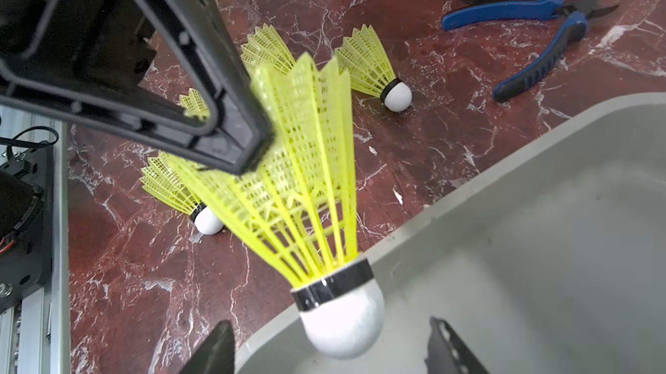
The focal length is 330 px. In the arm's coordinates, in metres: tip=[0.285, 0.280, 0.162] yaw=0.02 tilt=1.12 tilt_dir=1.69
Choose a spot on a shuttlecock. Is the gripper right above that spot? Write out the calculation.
Shuttlecock: at (304, 184)
Where the gripper would land: (331, 336)
Gap right in the image ≈ -0.003 m
Gap up in the image ≈ 0.033 m
Image right, in the arm's axes = (cos(yaw), sin(yaw)) = (cos(0.02), sin(0.02)) = (1.000, 0.020)
Image up, in the arm's axes = (-sin(yaw), cos(yaw)) = (-0.020, 1.000)
Move = gap right · image right + gap up · image up = -0.003 · (1.000, 0.020) + 0.033 · (-0.020, 1.000) = (-0.004, 0.033) m
Target = tip + move = (0.285, 0.280) + (-0.004, 0.033) = (0.281, 0.313) m
Distance to move = √((-0.004)² + 0.033²) = 0.033 m
Lined up (within 0.02 m)? 0.033 ≥ 0.02, so no
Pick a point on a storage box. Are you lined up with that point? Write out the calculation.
Storage box: at (631, 214)
Where the gripper would land: (331, 336)
Gap right in the image ≈ 0.177 m
Gap up in the image ≈ 0.083 m
Image right, in the arm's axes = (cos(yaw), sin(yaw)) = (cos(0.02), sin(0.02)) = (1.000, 0.020)
Image up, in the arm's axes = (-sin(yaw), cos(yaw)) = (-0.020, 1.000)
Move = gap right · image right + gap up · image up = 0.177 · (1.000, 0.020) + 0.083 · (-0.020, 1.000) = (0.175, 0.087) m
Target = tip + move = (0.285, 0.280) + (0.175, 0.087) = (0.460, 0.367) m
Distance to move = √(0.175² + 0.087²) = 0.195 m
Lined up (within 0.02 m)? 0.195 ≥ 0.02, so no
